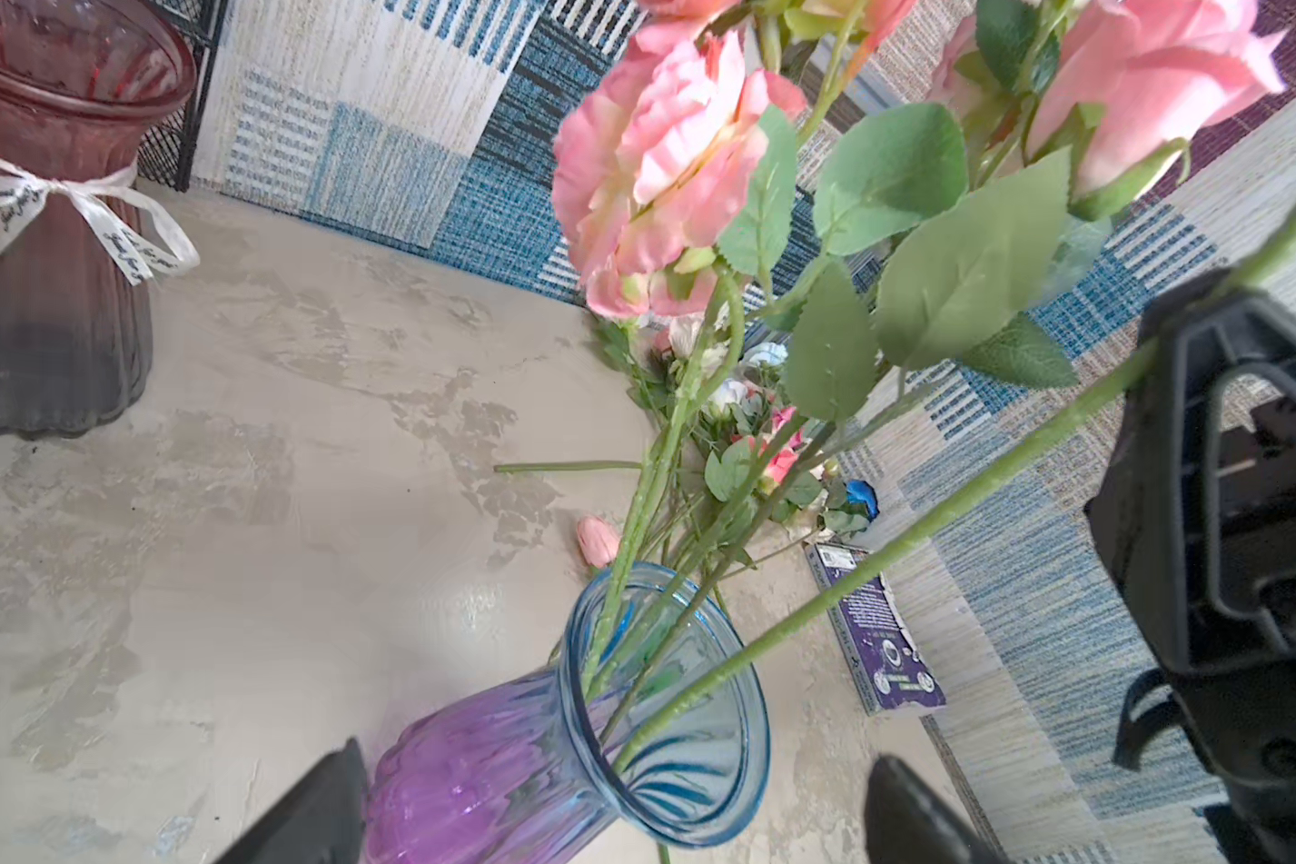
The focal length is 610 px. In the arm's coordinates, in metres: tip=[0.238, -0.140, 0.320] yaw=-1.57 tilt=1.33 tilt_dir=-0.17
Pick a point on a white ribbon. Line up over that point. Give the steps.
White ribbon: pixel (17, 193)
Going straight down, the gripper lands: below the image
Gap right in the image ≈ -0.200 m
Gap up in the image ≈ 0.217 m
Image right, in the arm's axes = (cos(yaw), sin(yaw)) = (cos(-1.57), sin(-1.57)) = (0.001, -1.000)
Image up, in the arm's axes = (-sin(yaw), cos(yaw)) = (1.000, 0.001)
Move = gap right × image right + gap up × image up = -0.200 × (0.001, -1.000) + 0.217 × (1.000, 0.001) = (0.217, 0.200) m
New position = tip + move = (0.238, -0.140) + (0.217, 0.200) = (0.455, 0.060) m
Length of the move = √(0.217² + 0.200²) = 0.295 m
Already lined up (within 0.02 m)? 0.295 ≥ 0.02, so no
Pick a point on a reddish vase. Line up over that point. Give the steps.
Reddish vase: pixel (60, 67)
Going straight down, the gripper lands: below the image
Gap right in the image ≈ -0.219 m
Gap up in the image ≈ 0.276 m
Image right, in the arm's axes = (cos(yaw), sin(yaw)) = (cos(-1.57), sin(-1.57)) = (0.001, -1.000)
Image up, in the arm's axes = (-sin(yaw), cos(yaw)) = (1.000, 0.001)
Move = gap right × image right + gap up × image up = -0.219 × (0.001, -1.000) + 0.276 × (1.000, 0.001) = (0.276, 0.219) m
New position = tip + move = (0.238, -0.140) + (0.276, 0.219) = (0.514, 0.079) m
Length of the move = √(0.276² + 0.219²) = 0.352 m
Already lined up (within 0.02 m)? 0.352 ≥ 0.02, so no
